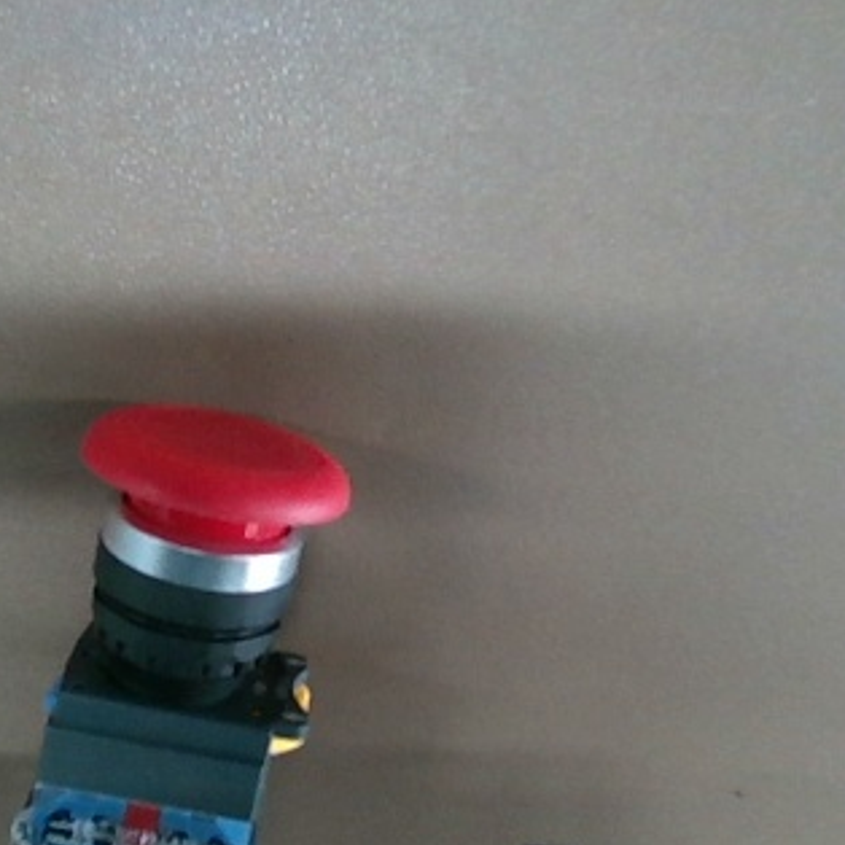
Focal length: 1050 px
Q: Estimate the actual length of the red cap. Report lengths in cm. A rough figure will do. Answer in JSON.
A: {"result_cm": 4}
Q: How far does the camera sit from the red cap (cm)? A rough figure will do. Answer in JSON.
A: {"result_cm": 14}
